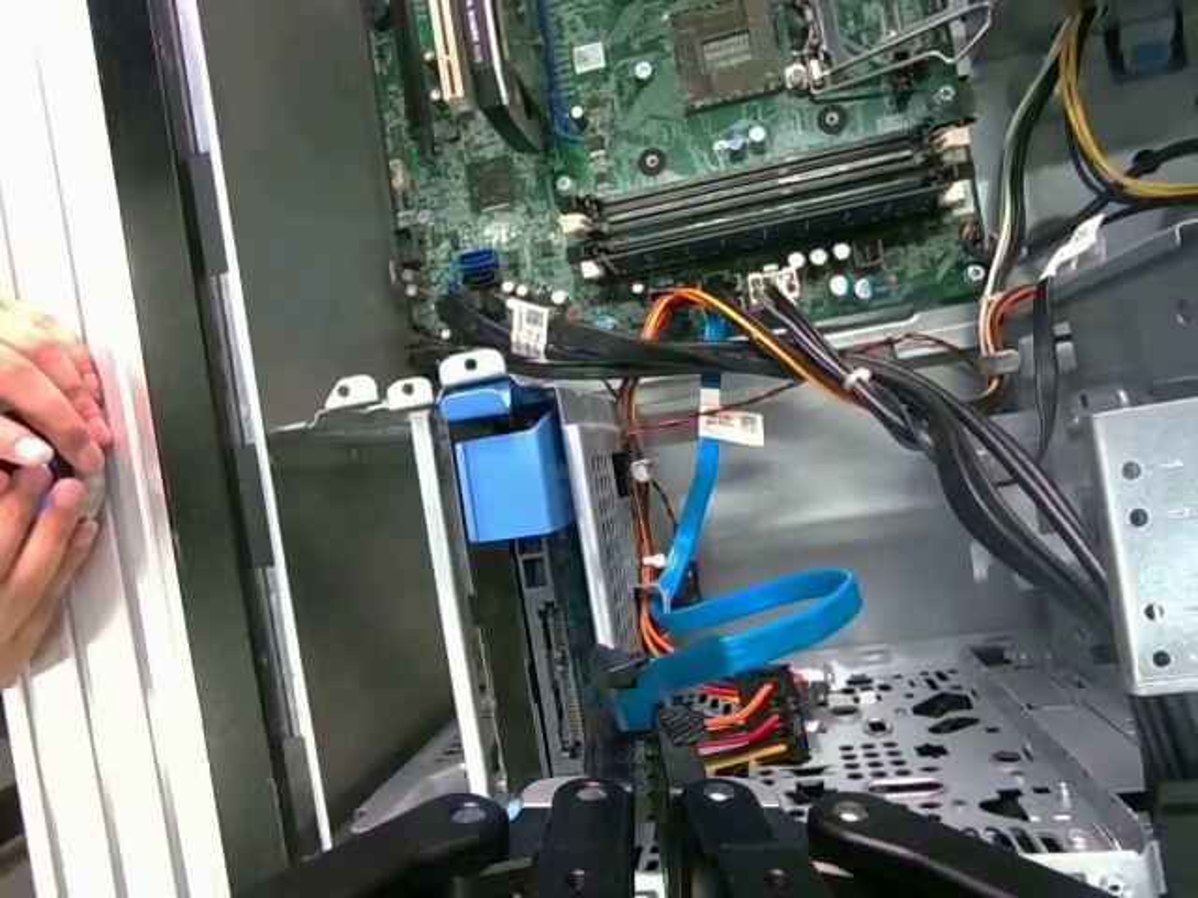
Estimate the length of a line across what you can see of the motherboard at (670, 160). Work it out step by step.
Actual size ≈ 24.2 cm
Opposite edges: (389, 169), (968, 152)
Size in pixels = sqrt((968 - 389)^2 + (169 - 152)^2) = 579 px
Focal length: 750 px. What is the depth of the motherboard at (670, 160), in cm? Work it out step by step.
Distance = focal length * actual size / size in pixels = 750 * 24.2 / 579 = 31.3 cm
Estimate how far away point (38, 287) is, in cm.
40.6
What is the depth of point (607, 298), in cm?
32.3
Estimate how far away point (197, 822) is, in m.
0.40
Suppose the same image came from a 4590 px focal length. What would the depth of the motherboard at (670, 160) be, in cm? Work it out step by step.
Distance = focal length * actual size / size in pixels = 4590 * 24.2 / 579 = 191.8 cm
